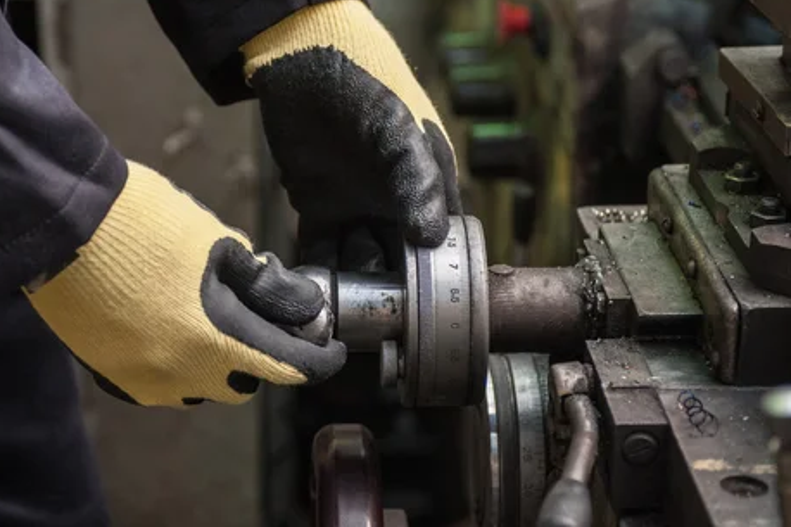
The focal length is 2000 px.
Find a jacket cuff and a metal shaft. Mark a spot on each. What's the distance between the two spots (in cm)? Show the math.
Jacket cuff: at (18, 254), depth ≈ 114.0 cm
Metal shaft: at (510, 308), depth ≈ 124.8 cm
Offset in the image plane ≈ 29.6 cm
Depth offset = 124.8 − 114.0 = 10.8 cm
Total distance = √(offset in the image plane² + depth offset²) = √(29.6² + 10.8²) = 31.5 cm
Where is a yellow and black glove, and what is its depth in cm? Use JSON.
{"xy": [182, 304], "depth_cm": 119.2}
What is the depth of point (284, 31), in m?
1.365
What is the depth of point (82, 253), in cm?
117.4
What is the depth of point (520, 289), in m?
1.254
